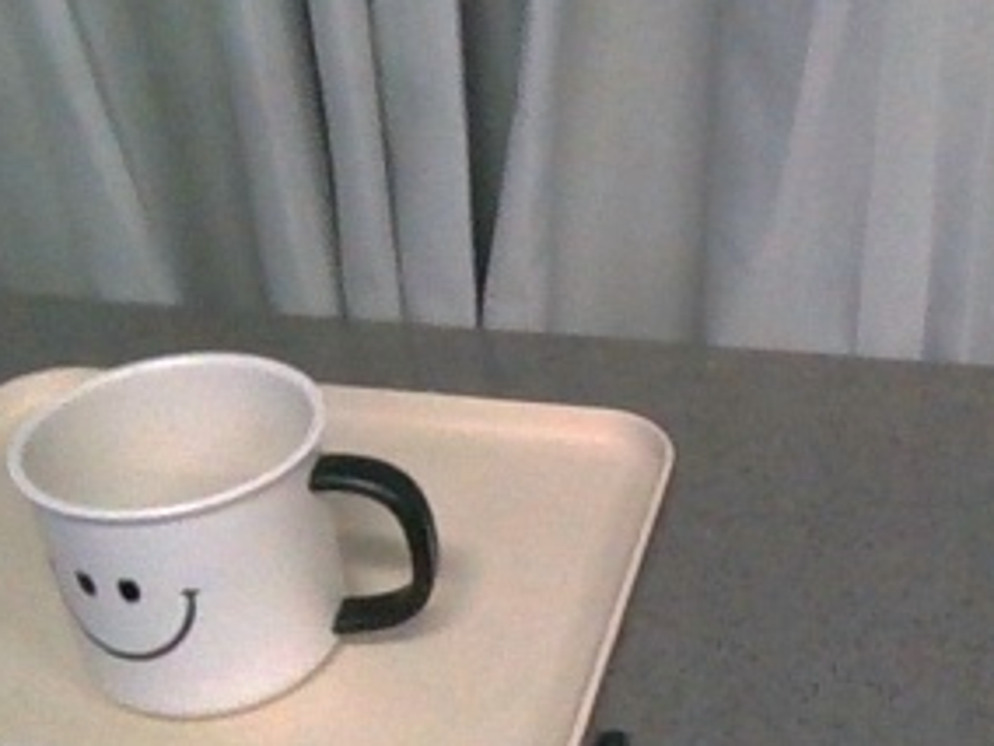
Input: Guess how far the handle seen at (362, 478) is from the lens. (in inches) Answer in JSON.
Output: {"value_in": 17}
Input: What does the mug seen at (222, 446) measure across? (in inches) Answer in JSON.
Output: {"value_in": 4}
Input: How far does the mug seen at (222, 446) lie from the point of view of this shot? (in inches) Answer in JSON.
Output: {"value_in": 18}
